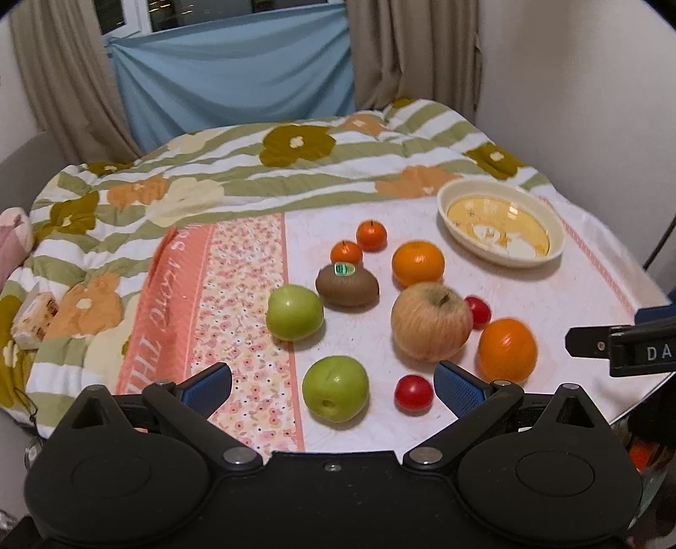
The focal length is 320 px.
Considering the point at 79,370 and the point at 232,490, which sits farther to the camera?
the point at 79,370

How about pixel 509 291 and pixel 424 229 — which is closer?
pixel 509 291

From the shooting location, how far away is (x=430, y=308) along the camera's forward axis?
0.251 m

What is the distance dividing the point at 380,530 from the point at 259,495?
0.023m

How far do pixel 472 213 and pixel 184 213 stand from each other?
0.744 meters

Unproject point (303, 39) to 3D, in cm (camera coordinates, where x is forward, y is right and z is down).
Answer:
(112.4, -14.0, -120.1)

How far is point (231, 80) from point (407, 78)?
0.821 meters

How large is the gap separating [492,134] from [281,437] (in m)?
1.609

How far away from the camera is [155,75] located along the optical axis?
3.474ft

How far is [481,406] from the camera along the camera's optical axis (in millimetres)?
81

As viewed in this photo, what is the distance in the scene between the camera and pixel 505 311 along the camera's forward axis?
0.317 metres

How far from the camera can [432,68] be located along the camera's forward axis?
1.114 m

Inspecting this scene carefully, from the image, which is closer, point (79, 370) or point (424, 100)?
point (79, 370)

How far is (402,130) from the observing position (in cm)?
111.0

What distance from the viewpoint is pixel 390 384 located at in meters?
0.276

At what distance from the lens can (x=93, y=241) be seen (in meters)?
0.755

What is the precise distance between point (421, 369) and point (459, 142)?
3.397ft

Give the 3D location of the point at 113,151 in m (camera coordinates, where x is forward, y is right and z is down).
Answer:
(1.147, -1.076, -0.698)

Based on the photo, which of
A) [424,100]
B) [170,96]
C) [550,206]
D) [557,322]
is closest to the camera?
[557,322]

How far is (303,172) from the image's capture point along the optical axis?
2.843 feet

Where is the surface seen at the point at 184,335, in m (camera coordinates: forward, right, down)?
(0.323, -0.166, 0.047)

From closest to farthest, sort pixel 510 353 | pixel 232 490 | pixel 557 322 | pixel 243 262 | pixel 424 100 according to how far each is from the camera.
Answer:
1. pixel 232 490
2. pixel 510 353
3. pixel 557 322
4. pixel 243 262
5. pixel 424 100

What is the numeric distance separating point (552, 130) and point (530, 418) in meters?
1.312
